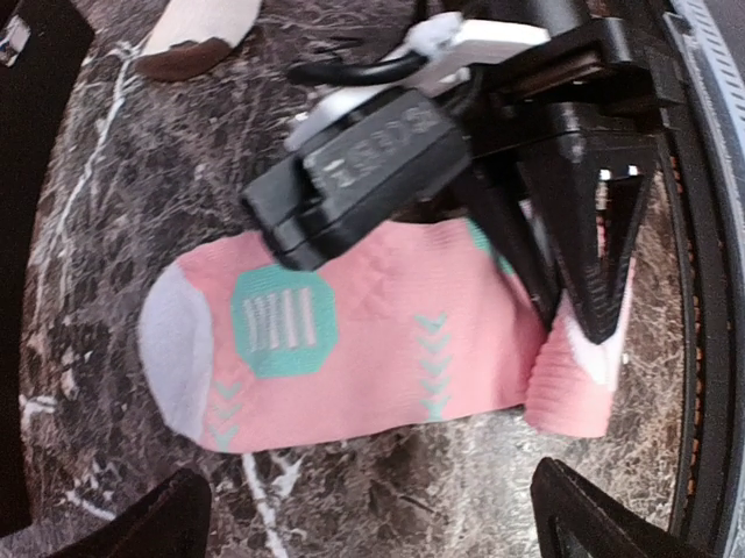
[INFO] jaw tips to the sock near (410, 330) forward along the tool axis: 7cm.
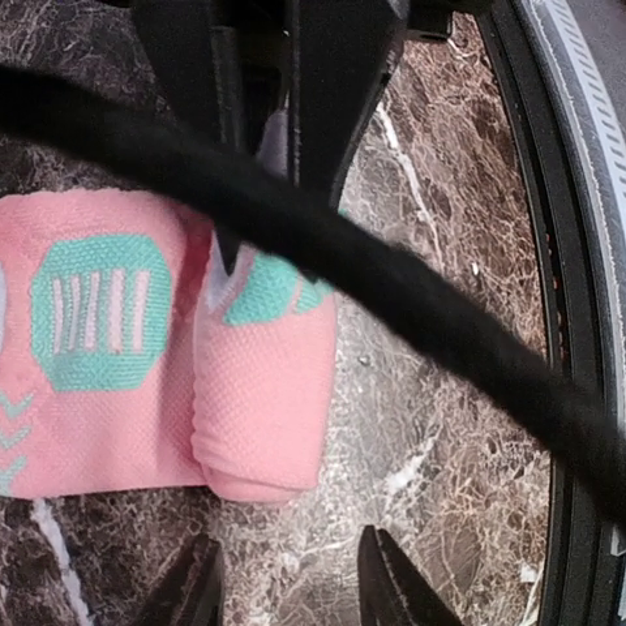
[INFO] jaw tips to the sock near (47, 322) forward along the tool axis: 4cm.
